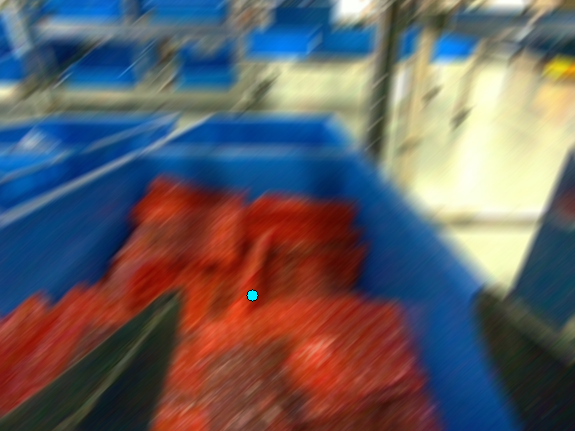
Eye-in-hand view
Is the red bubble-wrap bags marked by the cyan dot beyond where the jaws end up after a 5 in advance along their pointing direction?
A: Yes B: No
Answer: A
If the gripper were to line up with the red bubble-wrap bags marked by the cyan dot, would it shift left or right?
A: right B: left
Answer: B
